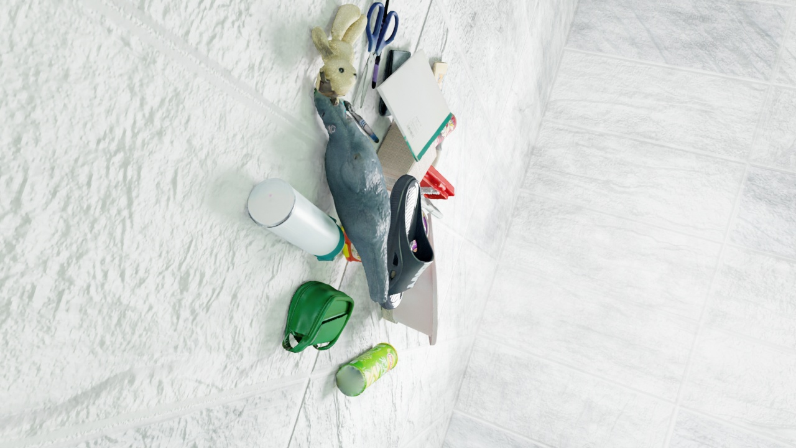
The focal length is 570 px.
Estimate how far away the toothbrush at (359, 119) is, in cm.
98.9
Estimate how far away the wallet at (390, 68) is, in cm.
106.9
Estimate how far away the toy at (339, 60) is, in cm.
79.8
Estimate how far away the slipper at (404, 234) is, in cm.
104.5
